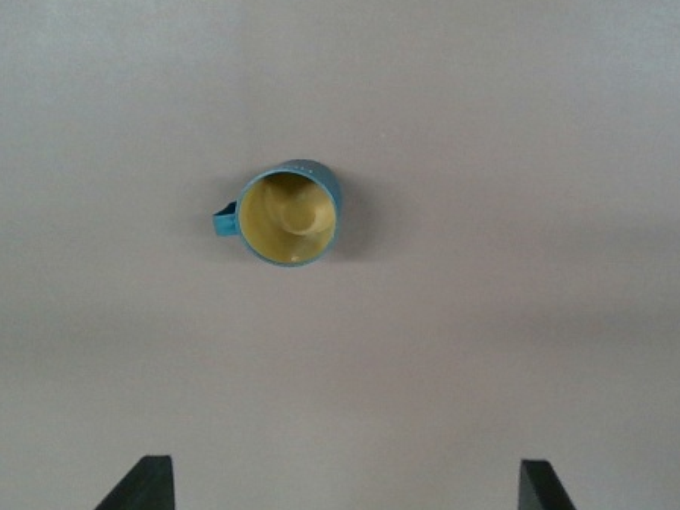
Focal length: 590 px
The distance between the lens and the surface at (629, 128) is 528 millimetres.
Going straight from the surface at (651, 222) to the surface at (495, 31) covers 240 millimetres.
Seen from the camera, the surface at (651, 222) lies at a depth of 551 millimetres.
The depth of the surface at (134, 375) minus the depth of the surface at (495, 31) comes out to 122 millimetres.
